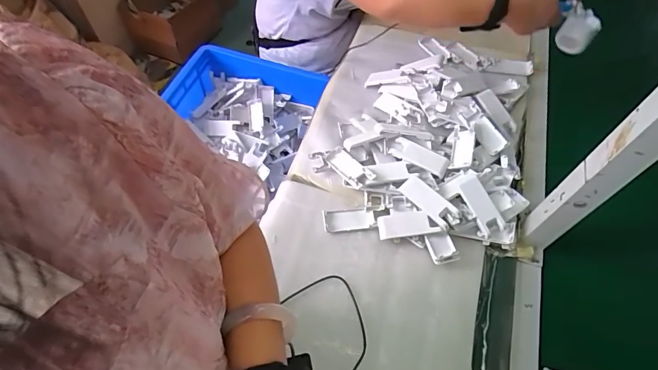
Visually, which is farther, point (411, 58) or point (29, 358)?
point (411, 58)

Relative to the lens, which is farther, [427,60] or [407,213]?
[427,60]

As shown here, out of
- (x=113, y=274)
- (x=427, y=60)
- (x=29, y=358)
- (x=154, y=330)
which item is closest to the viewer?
(x=29, y=358)

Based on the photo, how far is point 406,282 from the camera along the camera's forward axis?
1.982 ft

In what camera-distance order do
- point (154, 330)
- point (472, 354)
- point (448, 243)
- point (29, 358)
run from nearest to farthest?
point (29, 358) → point (154, 330) → point (472, 354) → point (448, 243)

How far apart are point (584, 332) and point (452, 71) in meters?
0.525

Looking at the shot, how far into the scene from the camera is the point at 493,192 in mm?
641

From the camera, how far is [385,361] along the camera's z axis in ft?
1.795

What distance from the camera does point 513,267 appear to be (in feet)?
2.023

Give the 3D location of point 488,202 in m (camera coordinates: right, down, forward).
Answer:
(0.254, 0.028, 0.617)

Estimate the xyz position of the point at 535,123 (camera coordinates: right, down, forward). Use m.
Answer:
(0.433, -0.129, 0.812)

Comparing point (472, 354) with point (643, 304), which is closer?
point (472, 354)

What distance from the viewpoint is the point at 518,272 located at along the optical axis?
61.5cm

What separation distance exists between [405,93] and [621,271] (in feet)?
1.644

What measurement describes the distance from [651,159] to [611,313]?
1.150ft

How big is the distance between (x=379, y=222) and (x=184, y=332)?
414 millimetres

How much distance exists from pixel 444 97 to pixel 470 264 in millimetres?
321

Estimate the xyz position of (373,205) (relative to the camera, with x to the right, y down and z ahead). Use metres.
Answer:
(0.077, 0.035, 0.666)

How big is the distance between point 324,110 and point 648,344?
690 mm

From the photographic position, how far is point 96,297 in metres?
0.213

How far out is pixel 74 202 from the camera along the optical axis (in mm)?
196

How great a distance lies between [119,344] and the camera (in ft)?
0.738

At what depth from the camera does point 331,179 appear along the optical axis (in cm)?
67.1
